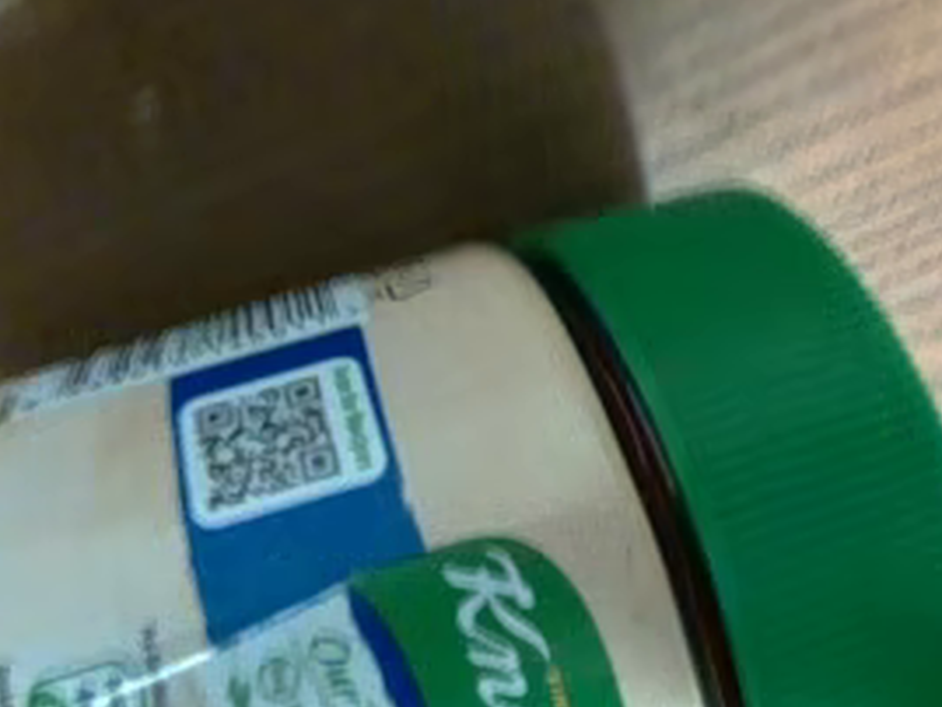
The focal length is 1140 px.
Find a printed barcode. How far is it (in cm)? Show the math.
Location: (309, 309)
Endpoints: (6, 398), (366, 294)
Apparent span = sqrt((366 - 6)**2 + (398 - 294)**2) = 375 px
Actual span ~ 3.1 cm
Distance = focal length * actual span / apparent span = 1140 * 3.1 / 375 = 9.4 cm
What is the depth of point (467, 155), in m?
0.129
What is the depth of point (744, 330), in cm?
9.0
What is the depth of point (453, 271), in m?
0.099
